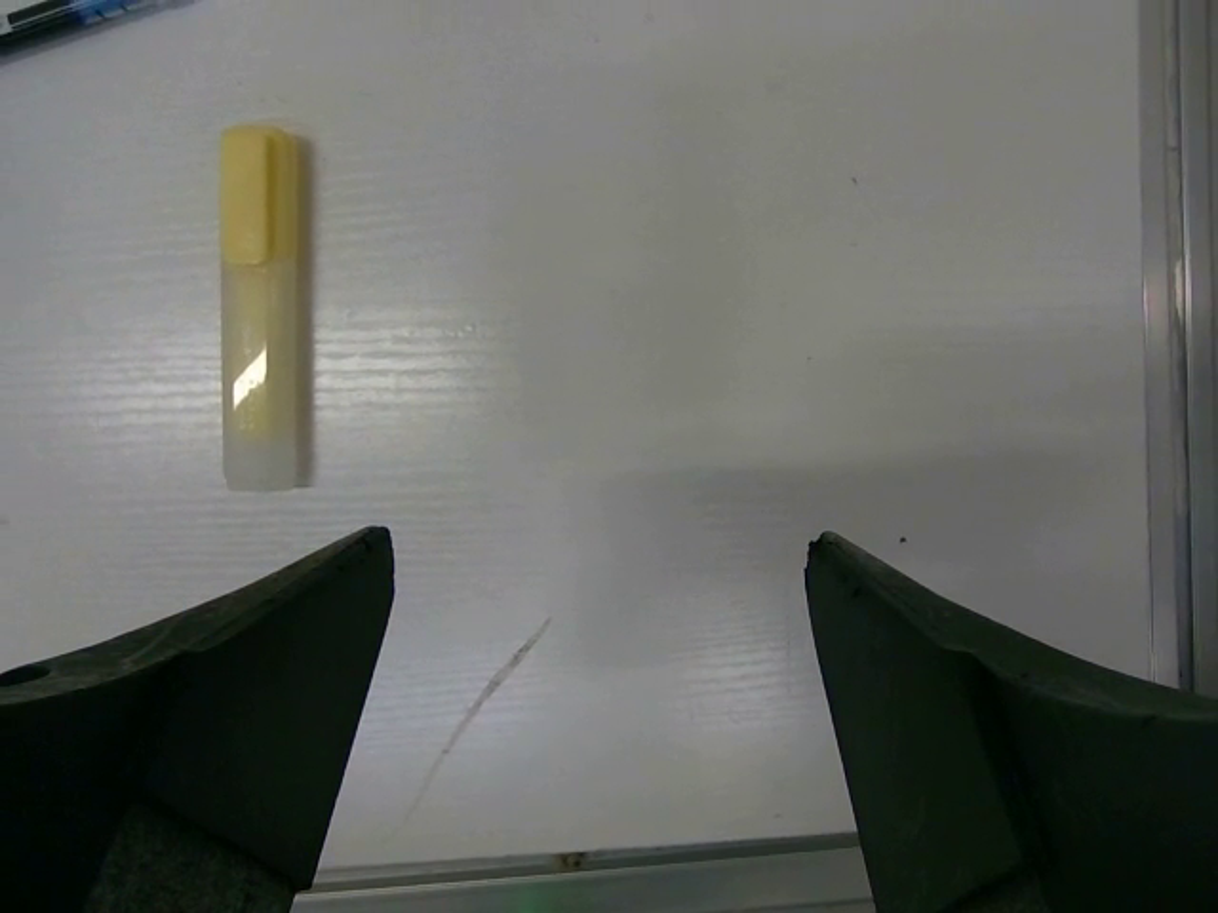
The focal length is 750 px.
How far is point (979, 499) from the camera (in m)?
0.256
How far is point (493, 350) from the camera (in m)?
0.253
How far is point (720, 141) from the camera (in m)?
0.246
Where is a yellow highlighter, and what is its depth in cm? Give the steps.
Position in the image: (259, 156)
Edges: (260, 126), (260, 489)
Apparent size = 489 - 126 = 363 px
Actual size: about 11.7 cm
Depth = focal length * actual size / apparent size = 750 * 11.7 / 363 = 24.2 cm
